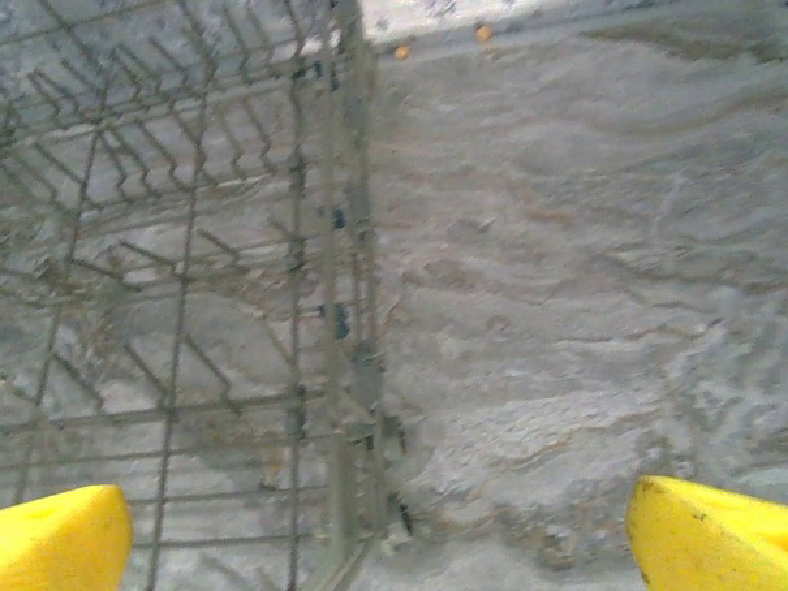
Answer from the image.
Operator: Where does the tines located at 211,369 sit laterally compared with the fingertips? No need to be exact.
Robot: 12 cm left
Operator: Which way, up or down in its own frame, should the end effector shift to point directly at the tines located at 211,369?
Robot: down
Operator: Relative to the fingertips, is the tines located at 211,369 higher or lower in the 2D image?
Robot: higher
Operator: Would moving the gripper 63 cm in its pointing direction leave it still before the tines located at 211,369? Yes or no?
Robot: no
